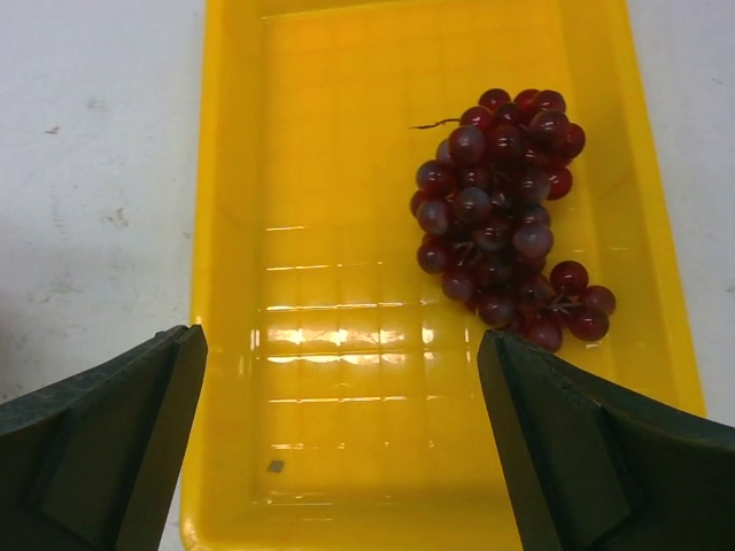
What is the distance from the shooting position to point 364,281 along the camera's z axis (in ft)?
1.037

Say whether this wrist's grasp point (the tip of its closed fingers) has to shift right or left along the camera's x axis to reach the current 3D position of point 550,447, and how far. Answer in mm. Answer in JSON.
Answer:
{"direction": "right", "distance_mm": 45}

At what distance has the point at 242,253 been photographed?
30.5cm

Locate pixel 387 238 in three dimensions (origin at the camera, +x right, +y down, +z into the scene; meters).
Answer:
(0.013, -0.024, 0.321)

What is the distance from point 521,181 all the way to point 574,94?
106 millimetres

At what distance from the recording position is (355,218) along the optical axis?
1.071ft

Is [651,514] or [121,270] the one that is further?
[121,270]

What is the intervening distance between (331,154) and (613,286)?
19.4 centimetres

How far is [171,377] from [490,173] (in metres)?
0.206

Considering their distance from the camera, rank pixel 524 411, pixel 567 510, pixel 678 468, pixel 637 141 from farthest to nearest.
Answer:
pixel 637 141
pixel 524 411
pixel 567 510
pixel 678 468

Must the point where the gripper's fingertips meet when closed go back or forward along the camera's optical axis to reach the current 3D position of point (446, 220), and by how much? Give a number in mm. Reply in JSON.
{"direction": "forward", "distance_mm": 119}

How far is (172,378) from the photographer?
12.1 cm

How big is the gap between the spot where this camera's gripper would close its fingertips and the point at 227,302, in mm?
151

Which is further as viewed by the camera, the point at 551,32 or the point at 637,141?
the point at 551,32

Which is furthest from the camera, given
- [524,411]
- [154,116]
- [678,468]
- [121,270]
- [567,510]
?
[154,116]

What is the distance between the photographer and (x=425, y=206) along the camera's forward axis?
0.271 metres

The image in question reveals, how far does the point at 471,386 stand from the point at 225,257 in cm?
16.1

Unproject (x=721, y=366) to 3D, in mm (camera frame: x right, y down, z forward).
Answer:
(202, 52, 289)

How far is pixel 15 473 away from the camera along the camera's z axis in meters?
0.063

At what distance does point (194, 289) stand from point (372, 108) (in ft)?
0.578

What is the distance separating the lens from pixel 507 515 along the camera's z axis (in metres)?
0.261

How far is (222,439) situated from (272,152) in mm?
191

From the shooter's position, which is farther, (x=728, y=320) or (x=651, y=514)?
(x=728, y=320)

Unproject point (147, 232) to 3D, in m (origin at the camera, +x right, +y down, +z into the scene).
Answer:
(-0.153, -0.030, 0.341)

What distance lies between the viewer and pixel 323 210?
330mm

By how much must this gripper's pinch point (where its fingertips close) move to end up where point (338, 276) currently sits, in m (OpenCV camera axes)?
(-0.011, -0.018, 0.169)

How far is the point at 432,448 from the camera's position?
0.951 feet
